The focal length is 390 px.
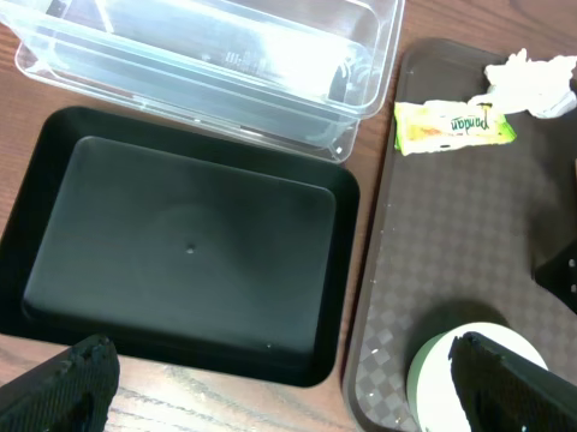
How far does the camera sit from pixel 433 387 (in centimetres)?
31.4

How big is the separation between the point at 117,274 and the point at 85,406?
0.269 metres

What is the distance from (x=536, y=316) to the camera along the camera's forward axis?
0.379 m

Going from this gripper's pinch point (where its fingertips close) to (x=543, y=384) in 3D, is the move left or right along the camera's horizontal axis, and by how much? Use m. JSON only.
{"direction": "right", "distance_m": 0.046}

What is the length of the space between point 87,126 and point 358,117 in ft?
0.771

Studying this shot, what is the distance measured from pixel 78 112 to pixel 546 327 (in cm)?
47.3

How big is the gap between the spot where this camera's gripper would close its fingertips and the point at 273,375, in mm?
250

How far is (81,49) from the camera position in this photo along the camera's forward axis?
12.12 inches

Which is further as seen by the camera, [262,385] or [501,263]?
[501,263]

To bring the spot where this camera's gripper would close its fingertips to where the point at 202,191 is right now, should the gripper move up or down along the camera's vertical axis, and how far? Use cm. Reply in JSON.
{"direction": "up", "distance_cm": 5.7}

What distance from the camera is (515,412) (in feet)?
0.237

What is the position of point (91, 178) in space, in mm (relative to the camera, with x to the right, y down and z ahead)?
(-175, -34, 343)

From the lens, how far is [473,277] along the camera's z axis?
0.379 metres

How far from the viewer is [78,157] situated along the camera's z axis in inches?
13.59

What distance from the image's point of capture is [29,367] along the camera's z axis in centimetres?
30.4

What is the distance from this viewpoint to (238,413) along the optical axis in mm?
320

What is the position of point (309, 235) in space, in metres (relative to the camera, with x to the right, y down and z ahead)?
(0.019, 0.018, 0.363)

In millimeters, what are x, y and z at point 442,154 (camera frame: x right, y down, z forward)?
(160, -64, 406)

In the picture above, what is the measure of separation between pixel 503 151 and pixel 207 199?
31.4 cm

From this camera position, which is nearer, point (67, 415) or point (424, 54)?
point (67, 415)

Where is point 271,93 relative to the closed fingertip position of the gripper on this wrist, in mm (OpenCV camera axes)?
(-11, -126, 196)

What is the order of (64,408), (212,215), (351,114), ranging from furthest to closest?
(212,215), (351,114), (64,408)

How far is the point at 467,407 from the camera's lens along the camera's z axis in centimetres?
9.0

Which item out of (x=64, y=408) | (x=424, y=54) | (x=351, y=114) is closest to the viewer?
(x=64, y=408)

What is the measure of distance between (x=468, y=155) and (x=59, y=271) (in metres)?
0.405

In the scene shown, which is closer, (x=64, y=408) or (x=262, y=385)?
(x=64, y=408)

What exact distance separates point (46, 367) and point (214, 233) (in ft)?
0.914
